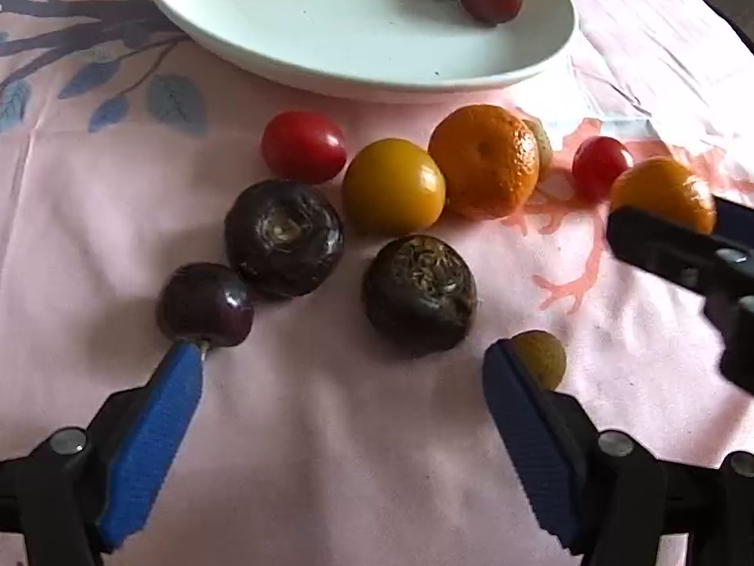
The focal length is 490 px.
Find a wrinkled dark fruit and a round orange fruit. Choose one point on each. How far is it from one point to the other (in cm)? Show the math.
Wrinkled dark fruit: at (284, 234), depth ≈ 16.0 cm
Round orange fruit: at (483, 149), depth ≈ 17.3 cm
Offset across the image ≈ 7.7 cm
Depth offset = 17.3 − 16.0 = 1.3 cm
Distance = √(offset across the image² + depth offset²) = √(7.7² + 1.3²) = 7.8 cm
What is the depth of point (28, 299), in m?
0.151
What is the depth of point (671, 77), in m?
0.282
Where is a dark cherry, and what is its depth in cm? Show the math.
Location: (205, 303)
Opposite edges: (160, 295), (253, 311)
Span in the image = √((253 − 160)² + (311 − 295)²) = 94 px
Physical span ≈ 2.9 cm
Depth = focal length × physical span ÷ span in the image = 490 × 2.9 ÷ 94 = 15.1 cm
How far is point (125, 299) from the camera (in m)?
0.158
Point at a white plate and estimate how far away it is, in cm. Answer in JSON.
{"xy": [289, 23], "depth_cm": 24.3}
